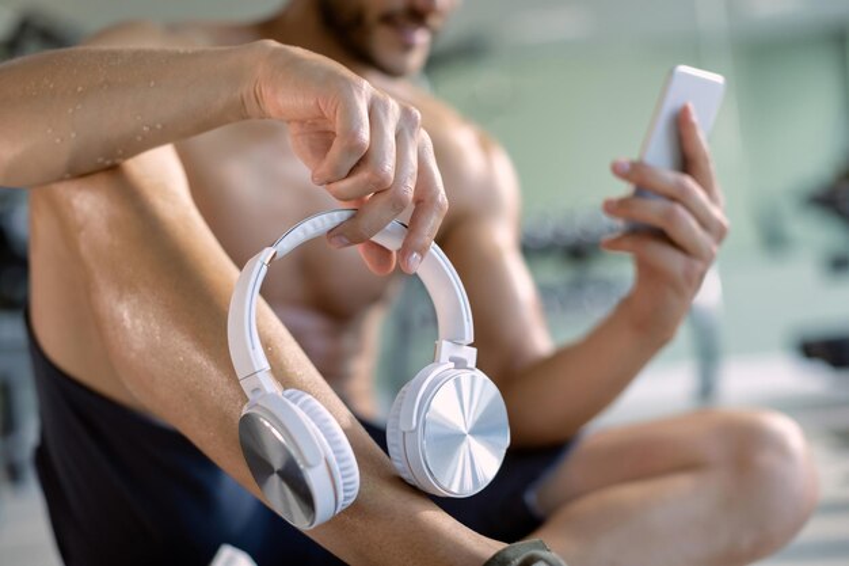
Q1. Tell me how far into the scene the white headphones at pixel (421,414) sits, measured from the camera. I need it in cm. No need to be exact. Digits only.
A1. 91

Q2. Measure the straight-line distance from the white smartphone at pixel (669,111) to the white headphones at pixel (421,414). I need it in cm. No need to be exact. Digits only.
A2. 47

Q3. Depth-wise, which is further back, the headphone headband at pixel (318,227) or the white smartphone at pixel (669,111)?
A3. white smartphone

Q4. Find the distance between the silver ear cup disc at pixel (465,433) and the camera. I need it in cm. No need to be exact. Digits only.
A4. 93

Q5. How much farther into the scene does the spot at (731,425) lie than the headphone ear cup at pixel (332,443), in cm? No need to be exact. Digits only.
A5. 47

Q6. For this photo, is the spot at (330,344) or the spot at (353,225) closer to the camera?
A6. spot at (353,225)

